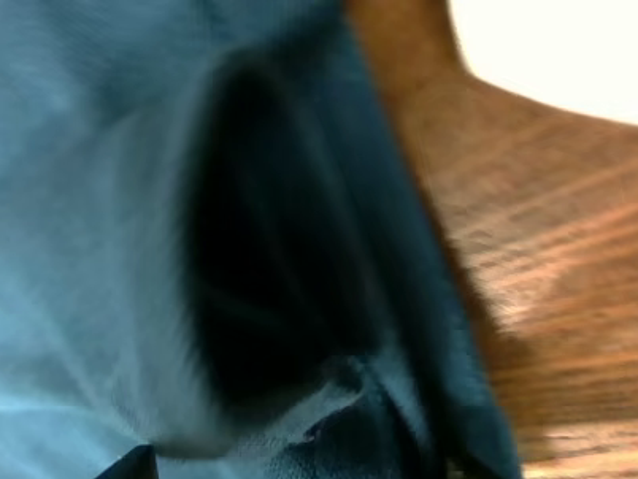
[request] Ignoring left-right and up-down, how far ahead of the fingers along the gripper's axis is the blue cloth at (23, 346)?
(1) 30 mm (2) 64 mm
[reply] 2
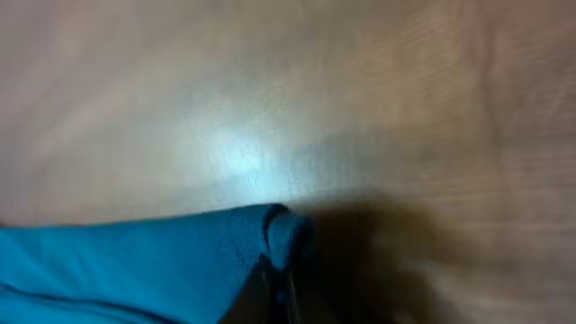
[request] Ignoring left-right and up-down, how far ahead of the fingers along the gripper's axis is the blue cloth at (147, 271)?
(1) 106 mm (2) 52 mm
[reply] 2
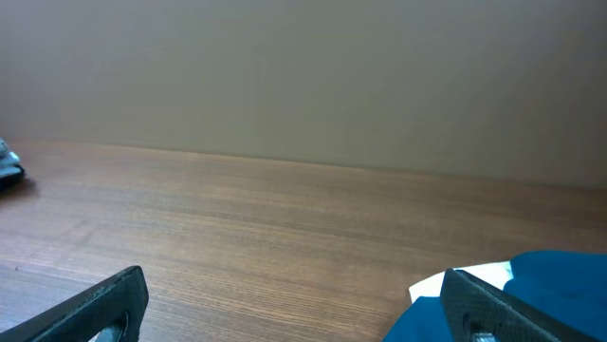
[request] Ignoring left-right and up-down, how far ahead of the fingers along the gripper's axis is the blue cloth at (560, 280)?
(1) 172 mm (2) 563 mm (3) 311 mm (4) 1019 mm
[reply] 1
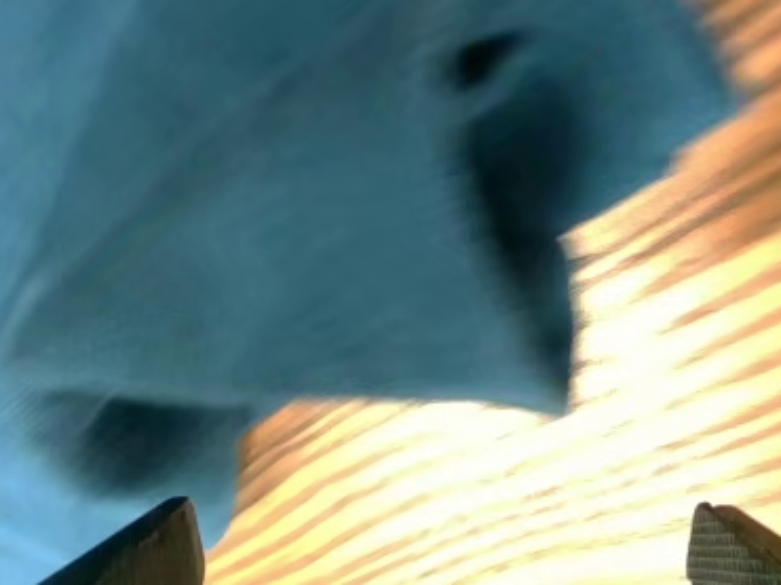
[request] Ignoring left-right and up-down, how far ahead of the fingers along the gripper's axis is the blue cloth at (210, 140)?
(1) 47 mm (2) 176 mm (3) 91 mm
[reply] 1
